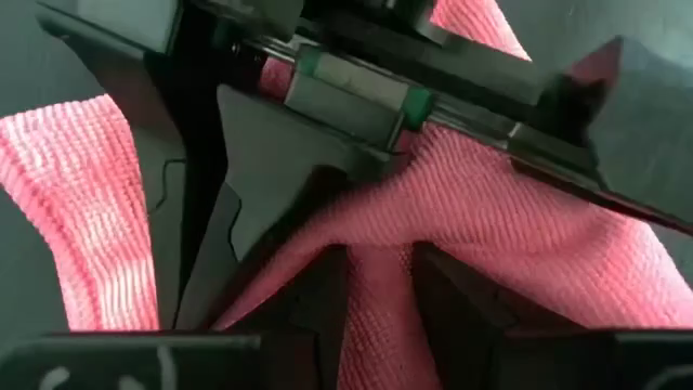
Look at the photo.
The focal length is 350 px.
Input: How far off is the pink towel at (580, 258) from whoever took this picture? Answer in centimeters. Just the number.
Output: 9.9
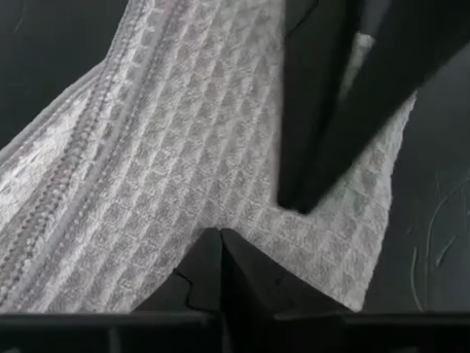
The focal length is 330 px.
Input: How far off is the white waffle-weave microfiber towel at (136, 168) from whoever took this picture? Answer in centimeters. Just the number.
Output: 11.9
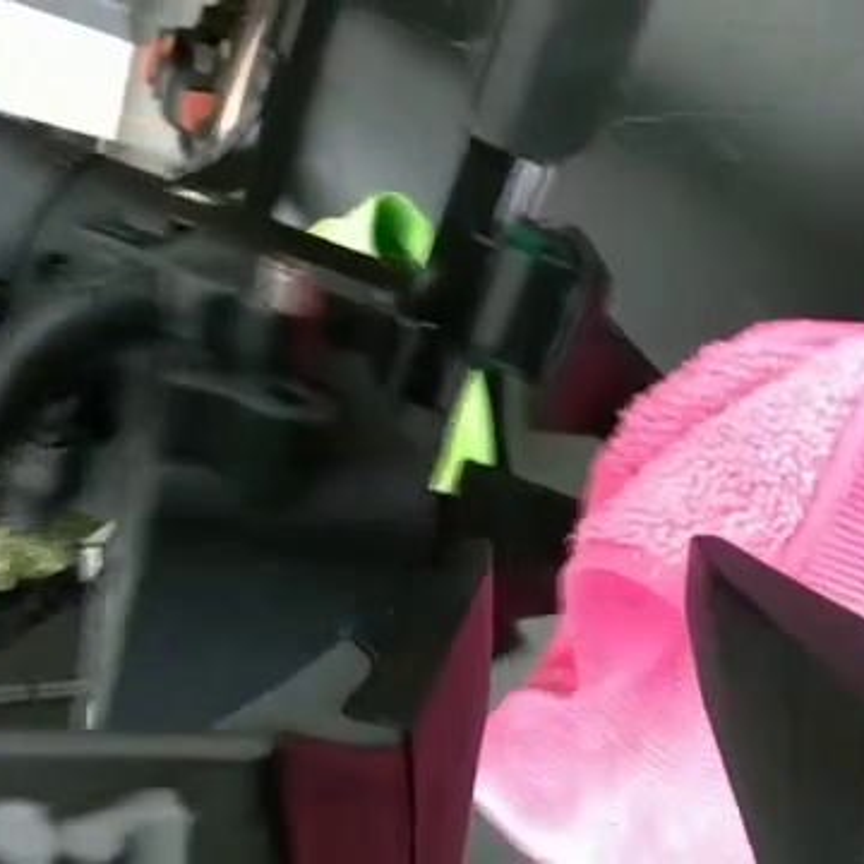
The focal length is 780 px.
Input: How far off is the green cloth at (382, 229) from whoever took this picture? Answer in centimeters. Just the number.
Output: 30.0
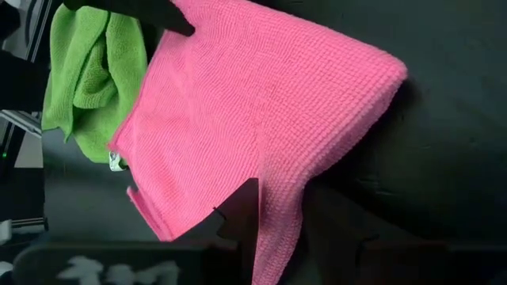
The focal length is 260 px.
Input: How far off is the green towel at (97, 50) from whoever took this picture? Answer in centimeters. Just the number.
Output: 24.5
